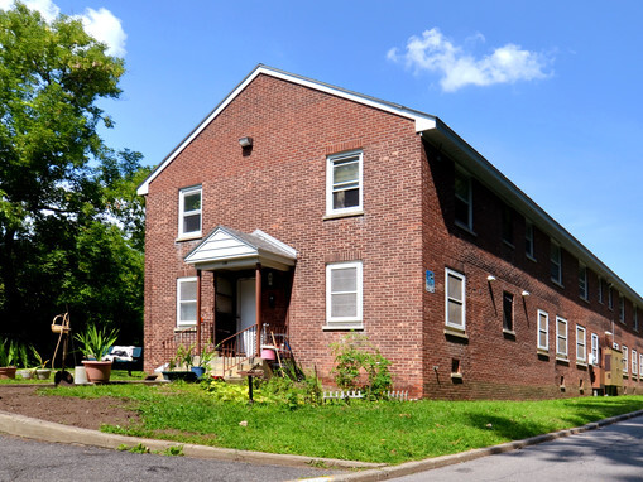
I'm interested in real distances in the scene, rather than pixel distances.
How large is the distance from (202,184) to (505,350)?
33.2 ft

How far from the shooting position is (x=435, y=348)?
48.2 feet

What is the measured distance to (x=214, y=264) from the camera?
16.6 metres

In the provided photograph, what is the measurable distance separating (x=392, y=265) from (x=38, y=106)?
19.8 m

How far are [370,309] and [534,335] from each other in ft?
29.2

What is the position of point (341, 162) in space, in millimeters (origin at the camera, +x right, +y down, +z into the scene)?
(507, -1970, 16101)

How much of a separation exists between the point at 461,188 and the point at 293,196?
4.50 metres

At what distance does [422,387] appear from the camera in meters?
13.9

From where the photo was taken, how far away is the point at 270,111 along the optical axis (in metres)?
17.8

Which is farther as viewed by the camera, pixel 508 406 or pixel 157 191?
pixel 157 191

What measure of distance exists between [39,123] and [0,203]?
13.9 feet

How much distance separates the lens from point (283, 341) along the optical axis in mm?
16127

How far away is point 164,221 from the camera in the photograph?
19769 mm

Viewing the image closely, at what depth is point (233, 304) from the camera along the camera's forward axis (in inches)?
703

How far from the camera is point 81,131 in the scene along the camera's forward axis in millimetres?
29856

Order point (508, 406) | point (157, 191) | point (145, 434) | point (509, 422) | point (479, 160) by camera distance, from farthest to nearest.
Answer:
point (157, 191)
point (479, 160)
point (508, 406)
point (509, 422)
point (145, 434)

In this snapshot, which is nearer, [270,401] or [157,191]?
[270,401]

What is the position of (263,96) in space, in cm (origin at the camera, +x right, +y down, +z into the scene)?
(-162, -404, 1810)

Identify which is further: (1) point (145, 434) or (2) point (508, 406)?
(2) point (508, 406)

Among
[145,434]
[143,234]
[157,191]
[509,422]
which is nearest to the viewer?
[145,434]

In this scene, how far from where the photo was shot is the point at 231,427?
9157 millimetres

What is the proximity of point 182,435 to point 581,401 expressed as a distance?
44.8 ft

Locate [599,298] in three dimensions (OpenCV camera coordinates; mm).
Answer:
(13583, 2808, 31187)
